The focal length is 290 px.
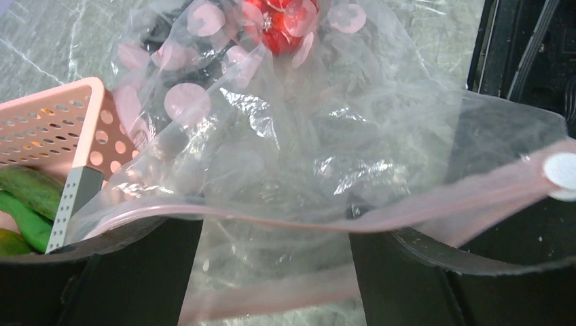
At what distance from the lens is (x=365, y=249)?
11.2 centimetres

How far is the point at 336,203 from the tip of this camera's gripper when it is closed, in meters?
0.060

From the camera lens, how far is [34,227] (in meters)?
0.248

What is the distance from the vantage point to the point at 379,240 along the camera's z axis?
0.096 meters

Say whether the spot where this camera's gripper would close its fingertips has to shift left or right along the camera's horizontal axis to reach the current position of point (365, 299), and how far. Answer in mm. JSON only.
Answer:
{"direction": "right", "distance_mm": 36}

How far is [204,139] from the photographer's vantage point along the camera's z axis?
186 millimetres

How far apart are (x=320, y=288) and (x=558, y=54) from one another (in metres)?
0.198

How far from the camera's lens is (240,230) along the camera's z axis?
8.19 inches

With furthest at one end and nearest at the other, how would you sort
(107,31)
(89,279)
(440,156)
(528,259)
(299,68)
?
(107,31) > (299,68) > (440,156) > (528,259) > (89,279)

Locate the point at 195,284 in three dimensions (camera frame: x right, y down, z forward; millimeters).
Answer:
(-64, 83, 204)

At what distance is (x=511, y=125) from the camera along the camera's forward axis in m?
0.169

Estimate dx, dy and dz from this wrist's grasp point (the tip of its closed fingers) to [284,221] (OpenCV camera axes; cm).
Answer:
(0.5, 2.0, 4.6)

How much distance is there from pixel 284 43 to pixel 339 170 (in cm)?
11.3

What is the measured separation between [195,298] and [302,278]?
7.7 cm

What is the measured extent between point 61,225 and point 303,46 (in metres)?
0.206

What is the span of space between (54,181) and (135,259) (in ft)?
0.807

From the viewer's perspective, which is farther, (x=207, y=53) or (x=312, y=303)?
(x=207, y=53)

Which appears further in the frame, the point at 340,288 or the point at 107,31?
the point at 107,31

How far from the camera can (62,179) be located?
0.939 ft

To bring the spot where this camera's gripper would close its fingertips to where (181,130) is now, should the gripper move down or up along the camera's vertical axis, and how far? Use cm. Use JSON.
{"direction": "up", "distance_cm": 3.9}

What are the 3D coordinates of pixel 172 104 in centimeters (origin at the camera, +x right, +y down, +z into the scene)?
(-7.3, -3.8, 18.5)

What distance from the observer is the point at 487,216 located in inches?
5.96

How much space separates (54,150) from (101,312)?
273 millimetres

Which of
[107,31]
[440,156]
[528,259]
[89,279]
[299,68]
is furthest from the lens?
[107,31]

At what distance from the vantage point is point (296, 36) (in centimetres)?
23.5

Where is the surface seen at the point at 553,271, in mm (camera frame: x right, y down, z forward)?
(35, 14, 38)
